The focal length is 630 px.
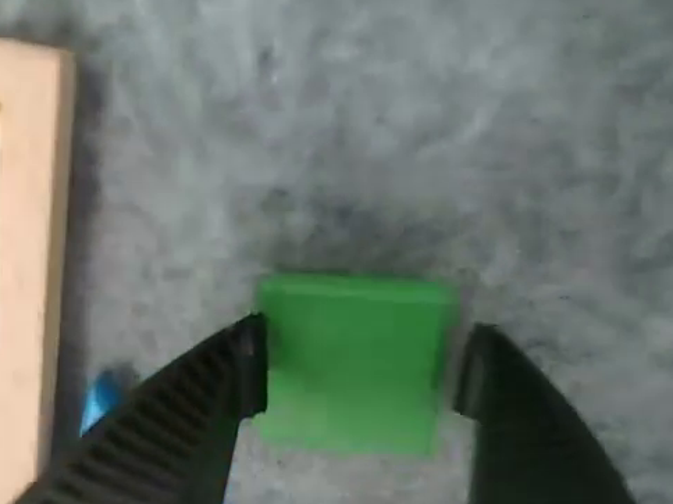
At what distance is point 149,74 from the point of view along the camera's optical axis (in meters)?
0.108

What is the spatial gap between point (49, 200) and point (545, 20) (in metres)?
0.091

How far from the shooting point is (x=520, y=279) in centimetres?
12.5

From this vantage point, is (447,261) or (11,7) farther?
(447,261)

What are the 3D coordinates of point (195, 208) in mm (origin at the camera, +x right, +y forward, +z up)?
(-26, 116, 8)

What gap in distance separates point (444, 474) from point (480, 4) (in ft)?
0.310

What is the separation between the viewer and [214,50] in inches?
4.21

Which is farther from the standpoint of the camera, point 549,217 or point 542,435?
point 549,217

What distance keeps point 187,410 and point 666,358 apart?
9.6 cm

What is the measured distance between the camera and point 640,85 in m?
0.114

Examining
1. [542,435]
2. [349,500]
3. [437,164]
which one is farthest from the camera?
[349,500]

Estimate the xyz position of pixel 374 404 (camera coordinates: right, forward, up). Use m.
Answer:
(0.007, 0.121, -0.029)

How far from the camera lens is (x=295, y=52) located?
108 mm

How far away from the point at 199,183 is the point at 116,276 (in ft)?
0.082

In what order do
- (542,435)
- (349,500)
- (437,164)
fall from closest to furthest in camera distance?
(542,435) → (437,164) → (349,500)

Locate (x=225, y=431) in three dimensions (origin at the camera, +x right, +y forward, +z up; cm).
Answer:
(-1.8, 10.3, -2.9)

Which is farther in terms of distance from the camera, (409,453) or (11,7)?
(409,453)

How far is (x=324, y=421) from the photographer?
0.123m

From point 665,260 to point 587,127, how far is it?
31mm

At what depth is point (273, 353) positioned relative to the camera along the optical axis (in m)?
0.118

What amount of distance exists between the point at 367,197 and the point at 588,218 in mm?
42

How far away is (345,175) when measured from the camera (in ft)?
0.380

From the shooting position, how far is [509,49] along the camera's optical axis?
0.363 ft
